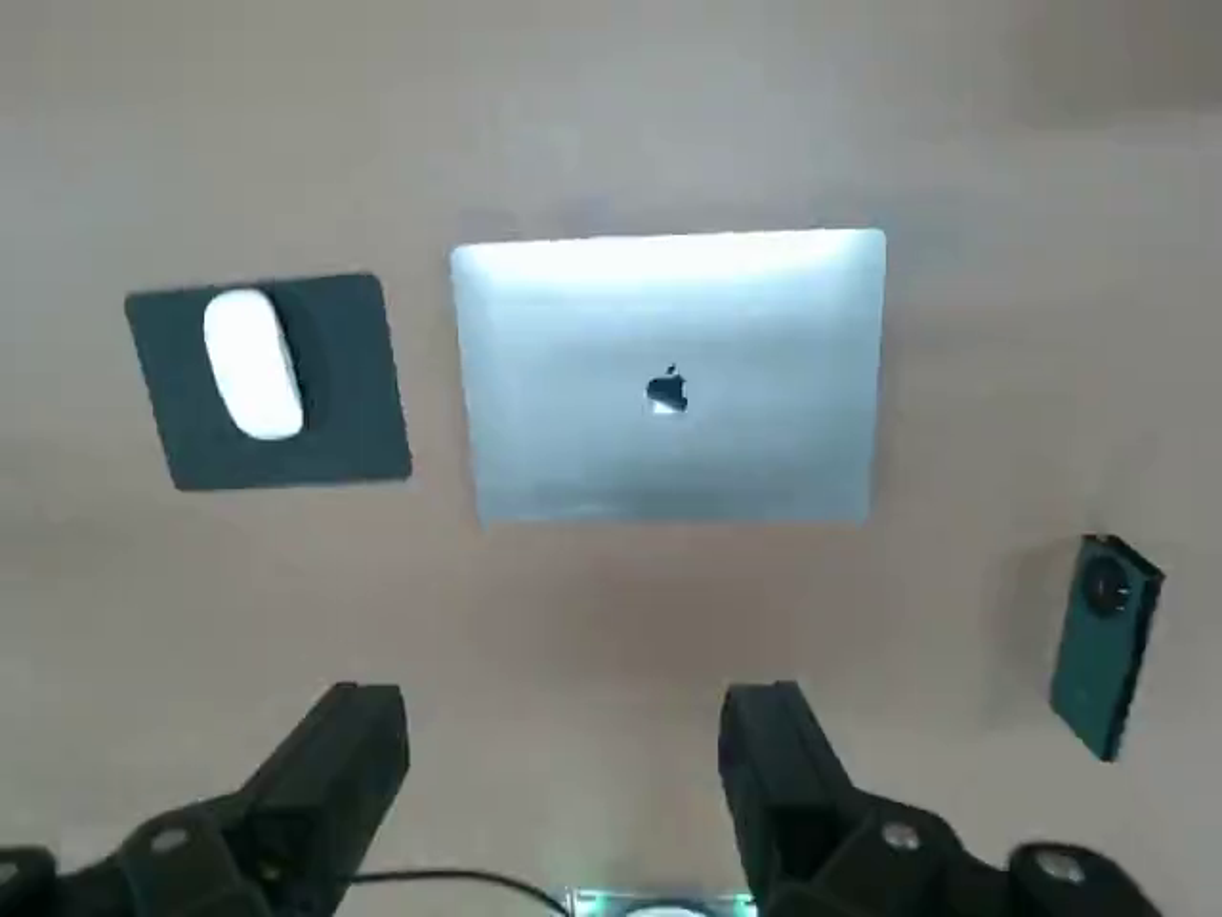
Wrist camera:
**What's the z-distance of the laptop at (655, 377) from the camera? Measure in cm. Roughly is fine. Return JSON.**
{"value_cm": 55}

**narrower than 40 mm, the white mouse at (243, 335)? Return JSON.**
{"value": false}

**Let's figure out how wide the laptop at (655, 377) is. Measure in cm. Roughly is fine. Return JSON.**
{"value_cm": 21}

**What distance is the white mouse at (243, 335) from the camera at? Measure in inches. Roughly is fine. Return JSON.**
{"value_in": 21}

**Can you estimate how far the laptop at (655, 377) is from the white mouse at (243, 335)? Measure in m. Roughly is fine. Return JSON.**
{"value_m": 0.31}

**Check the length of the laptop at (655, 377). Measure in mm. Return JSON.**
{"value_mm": 305}

